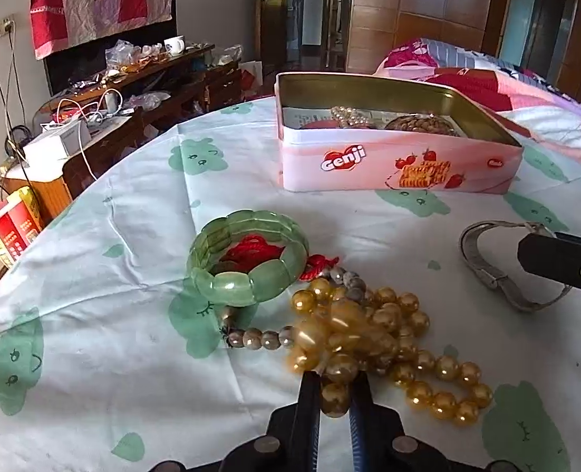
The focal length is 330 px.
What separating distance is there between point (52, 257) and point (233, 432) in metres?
0.17

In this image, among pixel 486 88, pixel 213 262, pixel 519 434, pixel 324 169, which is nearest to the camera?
pixel 519 434

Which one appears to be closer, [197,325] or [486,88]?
[197,325]

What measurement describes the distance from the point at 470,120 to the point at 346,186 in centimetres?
18.4

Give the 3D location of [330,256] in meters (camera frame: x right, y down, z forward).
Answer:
(0.022, 0.011, 0.175)

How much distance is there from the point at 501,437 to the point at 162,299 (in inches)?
6.70

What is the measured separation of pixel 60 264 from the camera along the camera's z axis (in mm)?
170

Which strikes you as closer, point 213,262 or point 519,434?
point 519,434

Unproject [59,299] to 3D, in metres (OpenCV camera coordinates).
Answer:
(-0.132, 0.028, 0.147)

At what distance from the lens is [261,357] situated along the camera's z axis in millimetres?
129

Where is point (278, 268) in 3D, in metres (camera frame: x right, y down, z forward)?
(-0.005, 0.014, 0.142)

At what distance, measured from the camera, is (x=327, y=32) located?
11.474 ft

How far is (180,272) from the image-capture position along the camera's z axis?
16.7cm

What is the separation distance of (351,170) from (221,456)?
18.7cm

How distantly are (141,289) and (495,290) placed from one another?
0.634 ft

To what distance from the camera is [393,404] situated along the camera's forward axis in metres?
0.11

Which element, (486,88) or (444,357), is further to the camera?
(486,88)

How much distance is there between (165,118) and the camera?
1.43m

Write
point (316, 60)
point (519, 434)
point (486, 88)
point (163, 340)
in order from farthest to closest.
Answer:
point (316, 60), point (486, 88), point (163, 340), point (519, 434)

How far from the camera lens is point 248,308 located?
149 millimetres

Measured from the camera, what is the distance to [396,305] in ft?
0.44

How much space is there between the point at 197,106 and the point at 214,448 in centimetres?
179.6

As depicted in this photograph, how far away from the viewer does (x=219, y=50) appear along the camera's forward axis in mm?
1657
